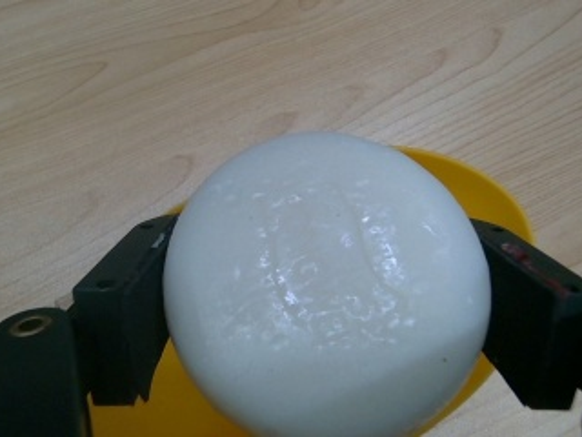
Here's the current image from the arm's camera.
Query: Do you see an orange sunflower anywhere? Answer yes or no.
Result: No
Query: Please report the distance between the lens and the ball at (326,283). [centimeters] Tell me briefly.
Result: About 6.4 cm from the camera.
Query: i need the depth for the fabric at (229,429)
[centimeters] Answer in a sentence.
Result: I can't tell, because I don't see any fabric.
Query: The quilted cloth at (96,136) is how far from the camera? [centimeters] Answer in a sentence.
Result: I don't see a quilted cloth.
